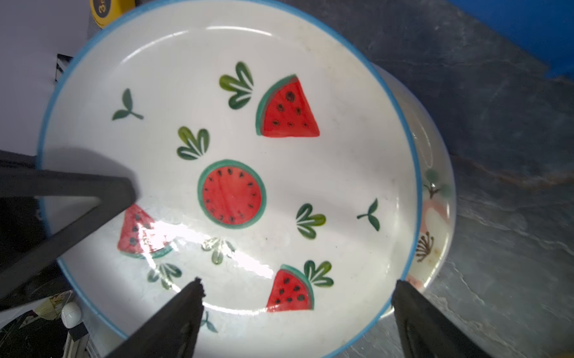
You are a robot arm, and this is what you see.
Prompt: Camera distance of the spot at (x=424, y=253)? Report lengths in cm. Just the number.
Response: 13.6

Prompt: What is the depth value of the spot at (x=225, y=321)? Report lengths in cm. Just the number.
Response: 15.1

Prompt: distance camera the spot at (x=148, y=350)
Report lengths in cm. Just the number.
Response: 6.5

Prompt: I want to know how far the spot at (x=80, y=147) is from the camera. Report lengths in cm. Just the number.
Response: 12.6

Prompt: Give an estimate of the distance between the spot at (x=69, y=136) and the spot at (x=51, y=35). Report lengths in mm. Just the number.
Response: 403

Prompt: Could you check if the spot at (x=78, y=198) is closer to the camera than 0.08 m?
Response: No.

